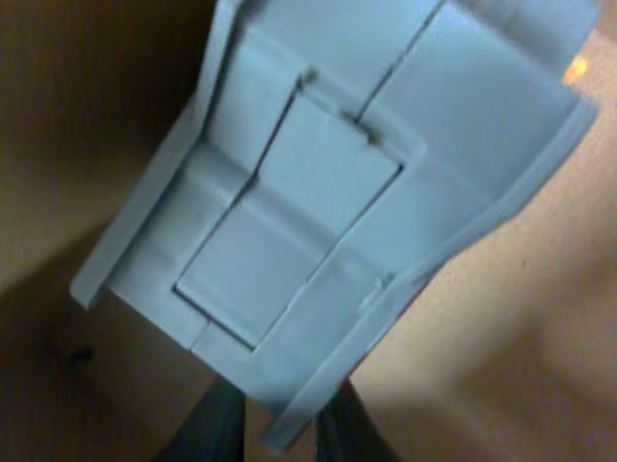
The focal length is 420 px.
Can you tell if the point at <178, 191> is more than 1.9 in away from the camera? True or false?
true
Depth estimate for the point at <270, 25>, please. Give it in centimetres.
Approximately 6.5 cm.
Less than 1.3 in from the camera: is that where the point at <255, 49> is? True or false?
false
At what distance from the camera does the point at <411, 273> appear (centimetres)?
Estimated at 7.4 cm.
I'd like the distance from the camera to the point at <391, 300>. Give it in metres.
Estimated at 0.074 m.
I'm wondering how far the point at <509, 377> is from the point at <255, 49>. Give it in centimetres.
~12.4 cm
